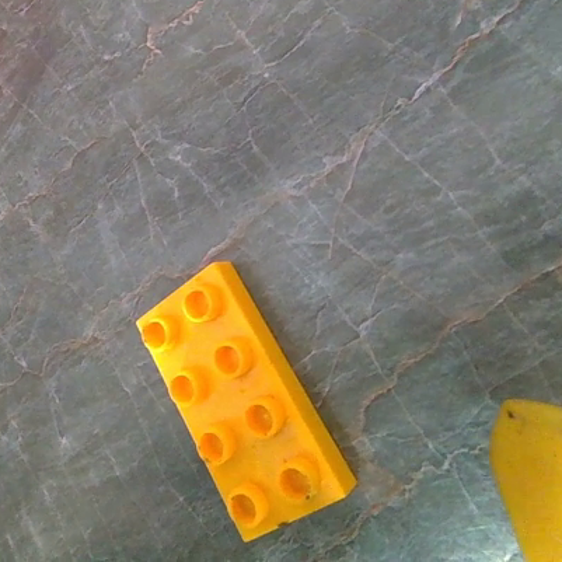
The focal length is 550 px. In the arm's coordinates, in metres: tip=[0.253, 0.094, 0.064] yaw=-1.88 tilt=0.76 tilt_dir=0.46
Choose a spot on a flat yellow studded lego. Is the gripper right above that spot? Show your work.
Flat yellow studded lego: at (244, 401)
Spot straight below the gripper: (329, 373)
Offset right in the image ≈ -0.019 m
Offset up in the image ≈ -0.007 m
Image right, in the arm's axes = (cos(yaw), sin(yaw)) = (cos(-1.88), sin(-1.88)) = (-0.304, -0.953)
Image up, in the arm's axes = (-sin(yaw), cos(yaw)) = (0.953, -0.304)
Move = offset right × image right + offset up × image up = -0.019 × (-0.304, -0.953) + (-0.007) × (0.953, -0.304) = (-0.001, 0.020) m
New position = tip + move = (0.253, 0.094) + (-0.001, 0.020) = (0.252, 0.114) m
Length of the move = √((-0.001)² + 0.020²) = 0.02002 m
Lined up (within 0.02 m)? 0.02002 ≥ 0.02, so no
